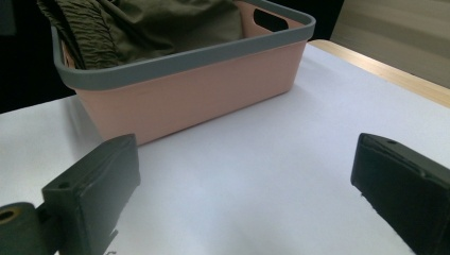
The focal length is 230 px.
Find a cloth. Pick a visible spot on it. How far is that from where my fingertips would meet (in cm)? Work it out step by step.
Where the fingertips would meet: at (242, 140), depth ≈ 11.2 cm
Cloth: at (118, 32), depth ≈ 28.6 cm
Forward = object depth - fingertip depth = 28.6 - 11.2 = 17.4 cm
Right of the fingertips ≈ -14.1 cm
Down from the fingertips ≈ -12.5 cm
Total distance = √(forward² + right² + down²) = √(17.4² + (-14.1)² + (-12.5)²) = 25.6 cm
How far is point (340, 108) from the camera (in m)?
0.284
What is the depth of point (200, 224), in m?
0.176
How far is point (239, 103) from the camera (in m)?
0.272
